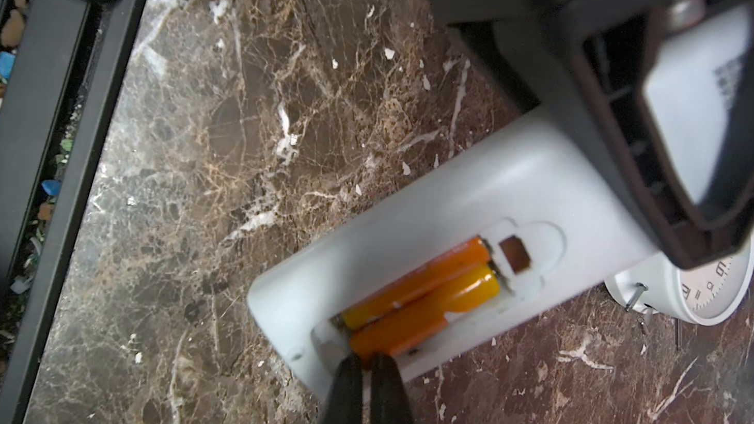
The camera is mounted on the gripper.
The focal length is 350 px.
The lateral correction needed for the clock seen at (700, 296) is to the right.
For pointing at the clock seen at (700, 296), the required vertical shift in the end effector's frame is down.
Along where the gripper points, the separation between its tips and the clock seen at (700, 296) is 142 millimetres.
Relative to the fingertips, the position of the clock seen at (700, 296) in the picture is higher.
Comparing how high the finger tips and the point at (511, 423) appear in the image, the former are higher.
